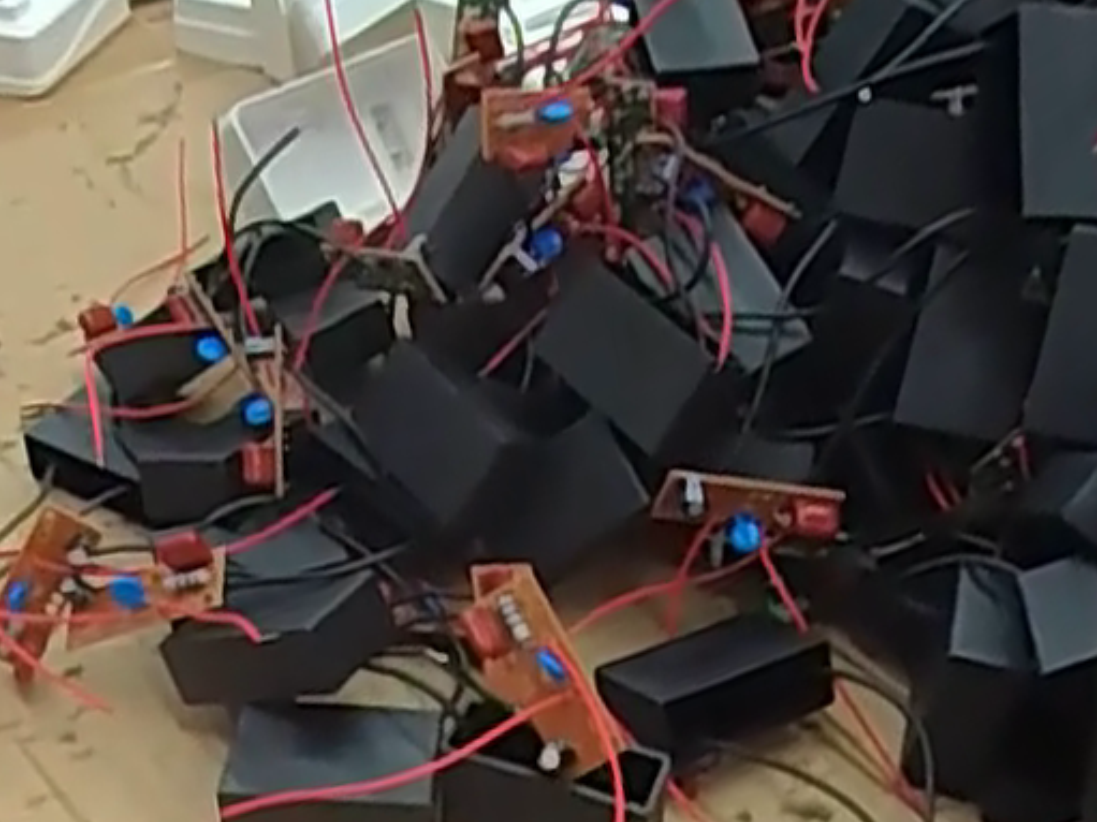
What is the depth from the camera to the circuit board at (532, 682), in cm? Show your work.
Edges: (473, 566), (589, 771)
Real span across the line of sight ≈ 5.1 cm
Span in pixels = sqrt((589 - 473)^2 + (771 - 566)^2) = 236 px
Focal length ≈ 1490 px
Depth = focal length * real span / span in pixels = 1490 * 5.1 / 236 = 32.2 cm
